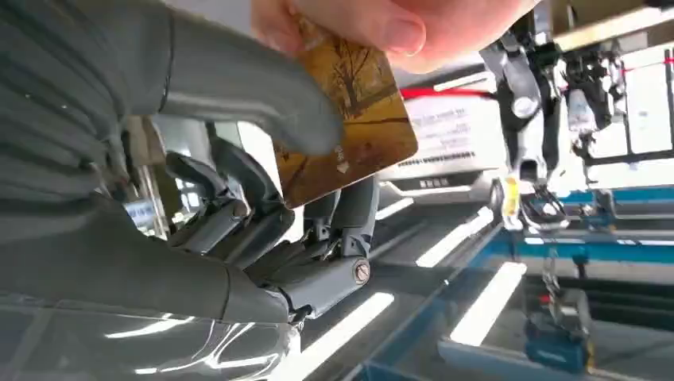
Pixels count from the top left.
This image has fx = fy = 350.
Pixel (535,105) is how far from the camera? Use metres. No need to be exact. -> approximately 1.45 metres
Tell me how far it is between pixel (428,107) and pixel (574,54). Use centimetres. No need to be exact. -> approximately 407 centimetres
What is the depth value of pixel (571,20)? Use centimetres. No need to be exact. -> approximately 188 centimetres
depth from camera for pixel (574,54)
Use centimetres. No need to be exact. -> approximately 358 centimetres
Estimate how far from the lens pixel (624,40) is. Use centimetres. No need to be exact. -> approximately 338 centimetres
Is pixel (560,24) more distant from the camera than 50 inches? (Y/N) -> Y
